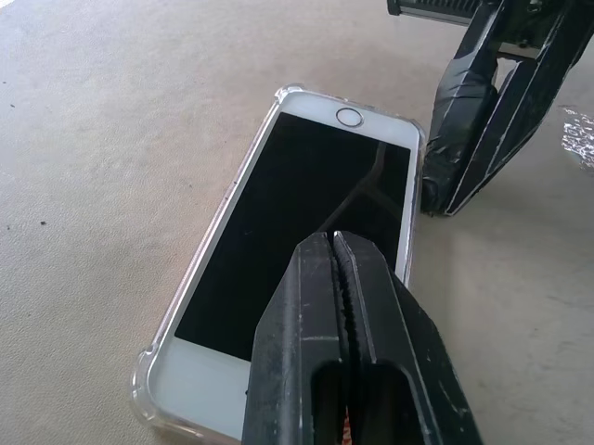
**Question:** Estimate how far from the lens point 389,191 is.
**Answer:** about 0.127 m

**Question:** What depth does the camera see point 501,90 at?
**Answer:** about 0.114 m

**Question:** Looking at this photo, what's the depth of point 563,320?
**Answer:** about 0.109 m

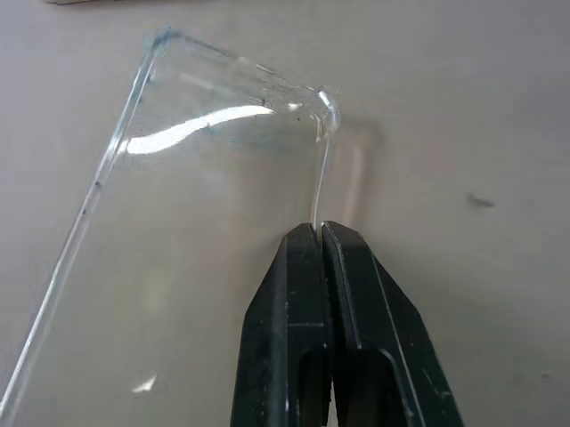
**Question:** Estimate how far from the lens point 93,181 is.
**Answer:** about 0.110 m

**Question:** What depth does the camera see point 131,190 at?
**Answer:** about 0.109 m

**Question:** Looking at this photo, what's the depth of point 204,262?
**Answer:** about 0.102 m

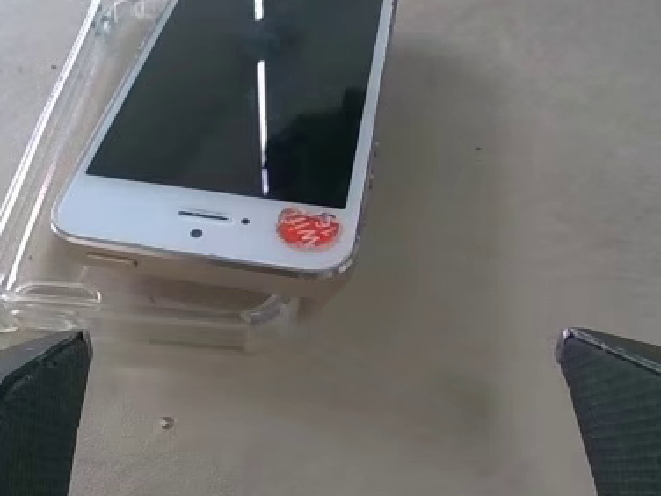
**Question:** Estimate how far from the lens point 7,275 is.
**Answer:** about 0.133 m

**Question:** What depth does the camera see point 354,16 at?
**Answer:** about 0.170 m

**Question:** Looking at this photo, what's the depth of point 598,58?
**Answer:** about 0.203 m

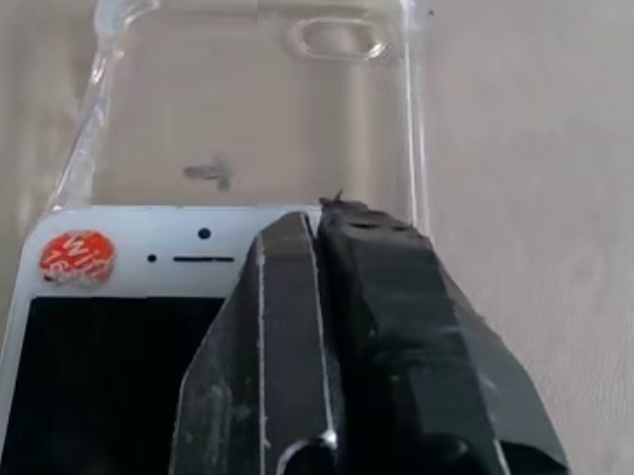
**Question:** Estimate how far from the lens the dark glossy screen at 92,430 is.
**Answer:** about 0.089 m

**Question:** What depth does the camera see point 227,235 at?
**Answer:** about 0.102 m

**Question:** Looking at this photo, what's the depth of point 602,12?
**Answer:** about 0.132 m

